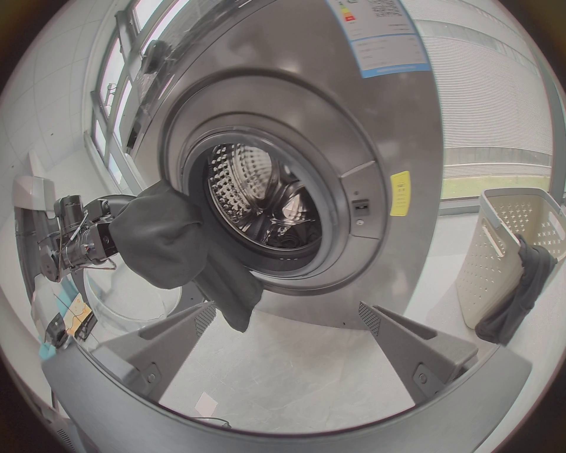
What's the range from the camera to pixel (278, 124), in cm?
15.4 centimeters
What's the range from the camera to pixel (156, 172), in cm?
28.2 centimeters
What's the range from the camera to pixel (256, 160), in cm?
51.7 centimeters
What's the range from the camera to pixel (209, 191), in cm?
36.4 centimeters
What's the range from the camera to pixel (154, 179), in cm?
30.1 centimeters
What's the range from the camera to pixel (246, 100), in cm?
14.5 centimeters
